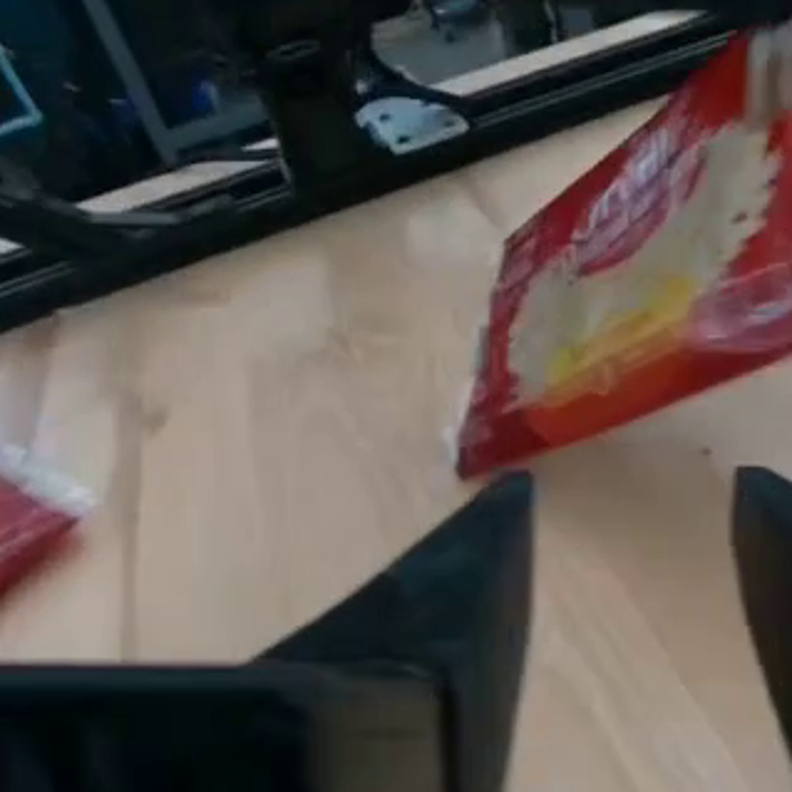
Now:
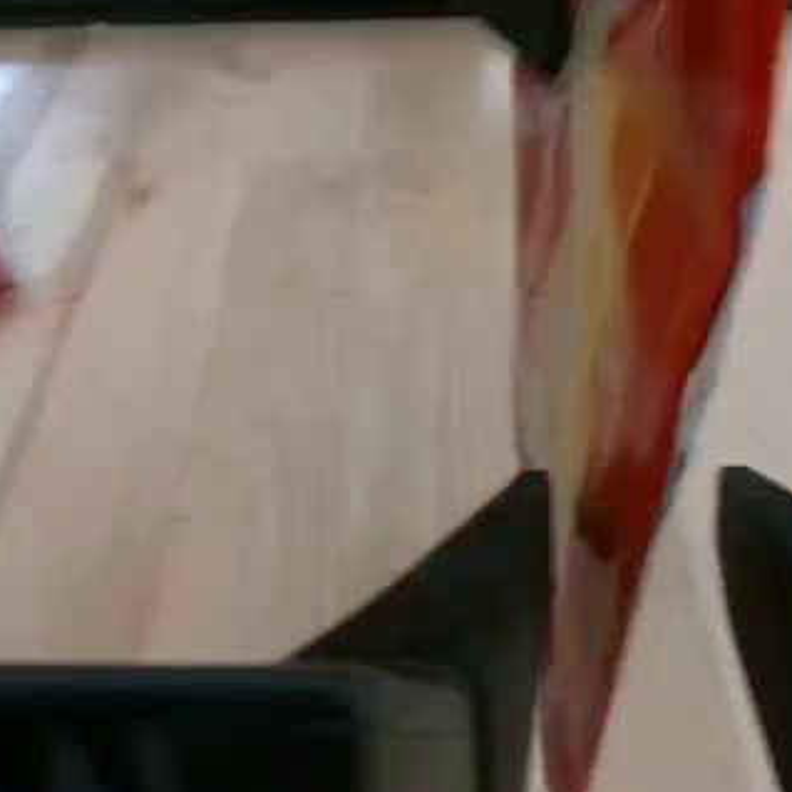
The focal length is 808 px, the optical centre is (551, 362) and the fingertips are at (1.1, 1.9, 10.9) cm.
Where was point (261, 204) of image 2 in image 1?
[264, 388]
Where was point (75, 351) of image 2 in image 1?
[147, 558]
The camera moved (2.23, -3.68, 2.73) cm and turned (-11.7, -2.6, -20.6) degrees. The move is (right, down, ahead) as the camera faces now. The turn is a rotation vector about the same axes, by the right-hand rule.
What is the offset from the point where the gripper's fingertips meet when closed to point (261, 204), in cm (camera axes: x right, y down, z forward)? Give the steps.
Match in image 1: (264, 388)
Lens distortion: small
With the camera's turn undone = (264, 388) rotated by (11.7, 2.6, 20.6) degrees = (336, 128)
Shift in y = 128 - 204 = -76 px
Pixels from centre = 128 - 362 = -234 px
Depth = (focal length * move down - pixels from centre * move ahead) / shift = (808 * (-3.68) - (-234) * 2.73) / (-76) = (-2973.44 - (-638.82)) / (-76) = -2334.62 / (-76) = 30.7 cm
Right of the camera = (x - centre x) * depth / focal length = (261 - 551) * 30.7 / 808 = -11.0 cm
Down from the camera = (y - centre y) * depth / focal length = (204 - 362) * 30.7 / 808 = -6.0 cm
Offset = (right, down, depth) - fingertips = (-11.0, -6.0, 30.7) - (1.1, 1.9, 10.9) = (-12.1, -7.9, 19.8) cm
If I closed now, would that point be between the fingertips? no
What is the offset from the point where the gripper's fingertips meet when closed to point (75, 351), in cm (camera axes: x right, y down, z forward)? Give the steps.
Match in image 1: (147, 558)
Lens distortion: small
With the camera's turn undone = (147, 558) rotated by (11.7, 2.6, 20.6) degrees = (182, 248)
Shift in x = 182 - 75 = 107 px
Pixels from centre = 182 - 551 = -369 px
Depth = (focal length * move right - pixels from centre * move ahead) / shift = (808 * 2.23 - (-369) * 2.73) / 107 = (1801.84 - (-1007.37)) / 107 = 2809.21 / 107 = 26.3 cm
Right of the camera = (x - centre x) * depth / focal length = (75 - 551) * 26.3 / 808 = -15.5 cm
Down from the camera = (y - centre y) * depth / focal length = (351 - 362) * 26.3 / 808 = -0.4 cm
Offset = (right, down, depth) - fingertips = (-15.5, -0.4, 26.3) - (1.1, 1.9, 10.9) = (-16.6, -2.3, 15.4) cm
If I closed now, would that point be between the fingertips? no
